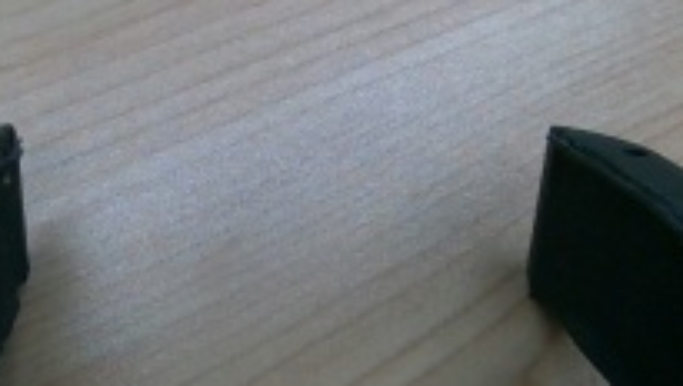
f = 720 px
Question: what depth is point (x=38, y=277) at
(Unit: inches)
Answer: Roughly 3.9 inches

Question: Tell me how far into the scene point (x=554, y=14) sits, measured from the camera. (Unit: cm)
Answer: Roughly 13.4 centimetres

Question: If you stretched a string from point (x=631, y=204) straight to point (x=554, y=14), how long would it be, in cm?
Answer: Roughly 6.4 centimetres

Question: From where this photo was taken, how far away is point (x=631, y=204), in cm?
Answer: Roughly 8.0 centimetres

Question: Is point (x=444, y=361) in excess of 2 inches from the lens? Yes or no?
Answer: Yes

